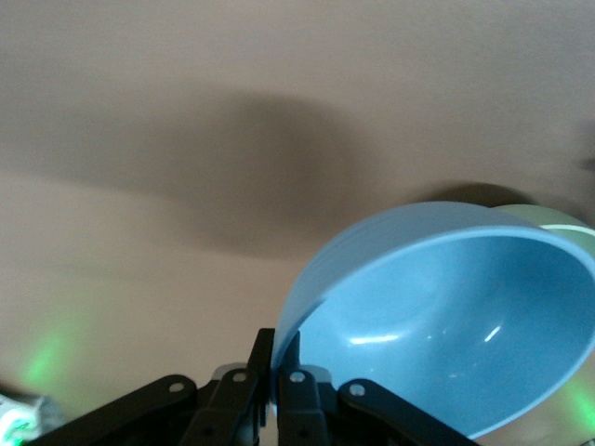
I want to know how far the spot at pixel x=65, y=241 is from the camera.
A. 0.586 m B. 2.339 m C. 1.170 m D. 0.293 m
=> D
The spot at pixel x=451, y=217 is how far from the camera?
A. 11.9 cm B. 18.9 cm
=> A
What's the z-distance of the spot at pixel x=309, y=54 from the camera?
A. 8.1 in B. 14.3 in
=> A
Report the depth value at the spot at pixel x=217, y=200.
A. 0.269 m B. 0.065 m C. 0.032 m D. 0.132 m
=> A
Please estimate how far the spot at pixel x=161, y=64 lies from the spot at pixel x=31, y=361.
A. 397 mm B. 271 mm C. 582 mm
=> A
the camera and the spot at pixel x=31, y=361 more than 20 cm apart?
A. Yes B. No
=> A
